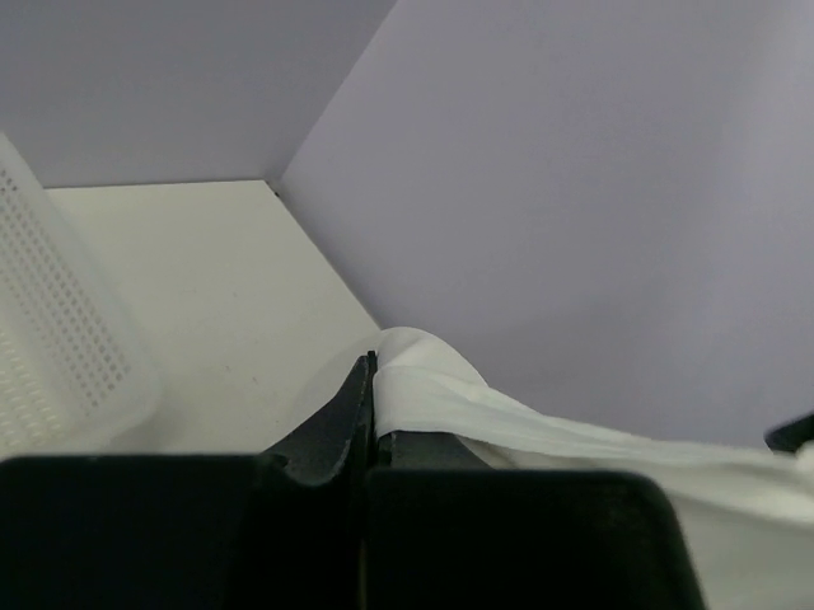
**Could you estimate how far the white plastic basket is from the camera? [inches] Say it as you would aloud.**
eighteen inches

